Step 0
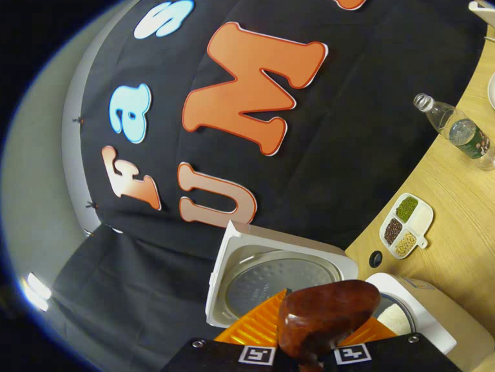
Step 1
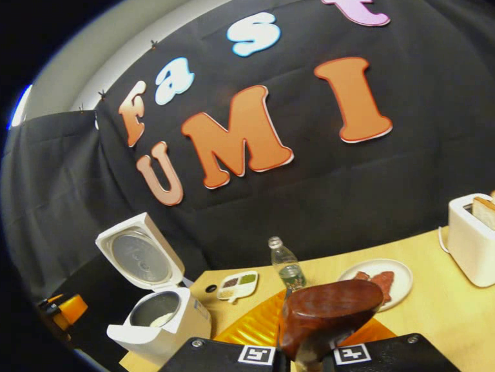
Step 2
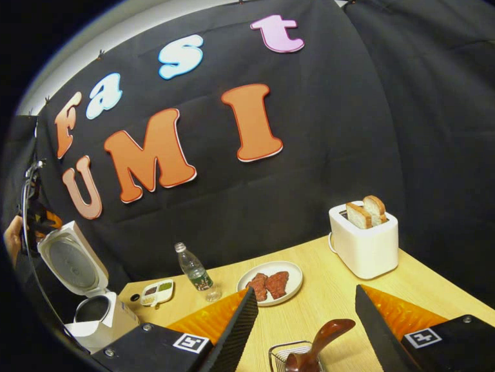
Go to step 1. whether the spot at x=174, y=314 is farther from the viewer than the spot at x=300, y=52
No.

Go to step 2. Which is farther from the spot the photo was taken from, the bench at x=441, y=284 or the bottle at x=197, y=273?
bottle

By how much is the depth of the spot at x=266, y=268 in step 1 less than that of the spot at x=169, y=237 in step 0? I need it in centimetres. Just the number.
18.3

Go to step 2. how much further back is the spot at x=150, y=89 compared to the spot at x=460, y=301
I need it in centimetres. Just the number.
50.2

